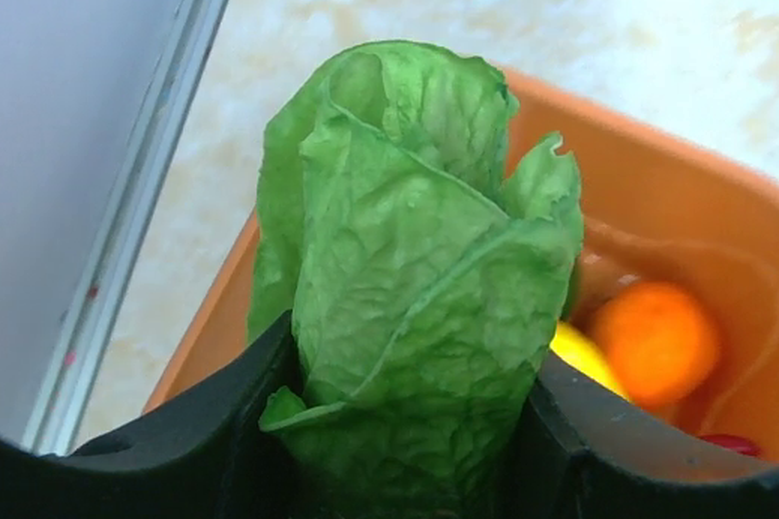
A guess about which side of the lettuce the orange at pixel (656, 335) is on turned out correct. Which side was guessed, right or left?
right
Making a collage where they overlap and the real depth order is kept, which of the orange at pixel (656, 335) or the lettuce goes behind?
the orange
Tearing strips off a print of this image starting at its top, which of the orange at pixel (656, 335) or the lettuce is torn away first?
the lettuce
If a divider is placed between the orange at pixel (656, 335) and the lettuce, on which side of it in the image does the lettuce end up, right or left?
left
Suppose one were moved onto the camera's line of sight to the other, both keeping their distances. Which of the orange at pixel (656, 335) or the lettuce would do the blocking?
the lettuce
